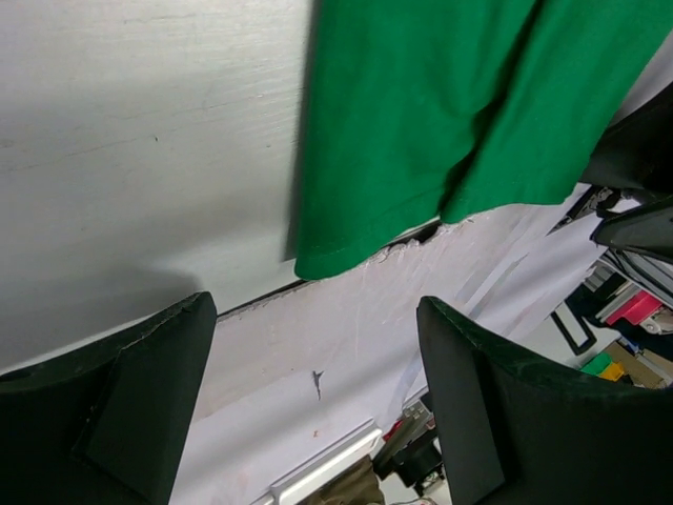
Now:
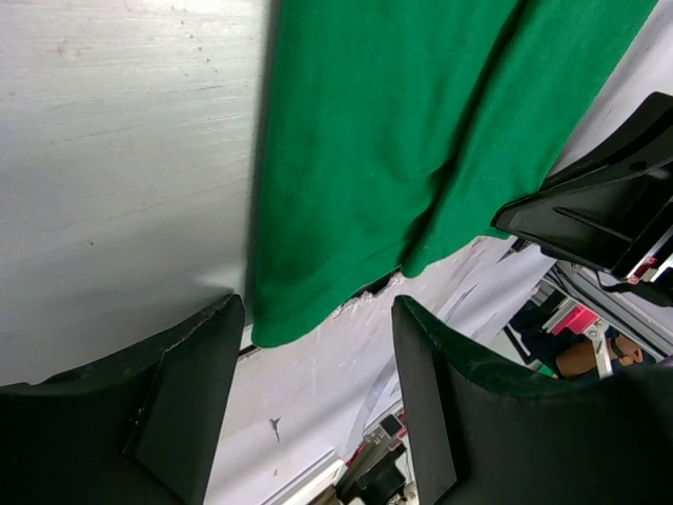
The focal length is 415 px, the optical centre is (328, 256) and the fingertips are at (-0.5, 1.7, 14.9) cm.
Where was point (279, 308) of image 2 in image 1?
[324, 235]
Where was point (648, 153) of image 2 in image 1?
out of view
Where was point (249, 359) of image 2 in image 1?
[296, 294]
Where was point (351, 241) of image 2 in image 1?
[397, 174]
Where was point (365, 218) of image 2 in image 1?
[412, 149]
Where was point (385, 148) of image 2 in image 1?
[436, 70]
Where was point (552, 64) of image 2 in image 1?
out of view
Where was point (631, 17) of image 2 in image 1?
out of view
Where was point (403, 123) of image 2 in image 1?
[454, 38]
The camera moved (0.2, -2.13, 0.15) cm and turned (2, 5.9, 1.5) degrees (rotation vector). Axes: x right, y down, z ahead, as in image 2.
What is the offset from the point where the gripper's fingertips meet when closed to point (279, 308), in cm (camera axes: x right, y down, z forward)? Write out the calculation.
Same point in image 1: (324, 235)
Lens distortion: small
Corrected for the turn = (324, 235) rotated by (-2, -5.9, -1.5) degrees = (281, 250)
Shift in y = 250 - 308 = -58 px
Pixels from centre = 250 - 256 = -6 px
Depth = (focal length · move down - pixels from centre · move ahead) / shift = (415 · (-2.13) - (-6) · 0.15) / (-58) = (-883.95 - (-0.9)) / (-58) = -883.05 / (-58) = 15.2 cm
Right of the camera = (x - centre x) · depth / focal length = (279 - 328) · 15.2 / 415 = -1.8 cm
Down from the camera = (y - centre y) · depth / focal length = (308 - 256) · 15.2 / 415 = 1.9 cm
From the fingertips = (right, down, depth) - fingertips = (-1.8, 1.9, 15.2) - (-0.5, 1.7, 14.9) = (-1.3, 0.2, 0.3) cm
Between the fingers? yes
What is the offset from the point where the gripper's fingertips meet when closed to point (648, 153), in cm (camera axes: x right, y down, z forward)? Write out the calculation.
Same point in image 1: out of view, so can't triangulate
Depth ≈ 22.7 cm
Right of the camera ≈ 17.8 cm
Down from the camera ≈ -5.8 cm
From the fingertips = (right, down, depth) - fingertips = (17.8, -5.8, 22.7) - (-0.5, 1.7, 14.9) = (18.3, -7.5, 7.8) cm
Between the fingers? no
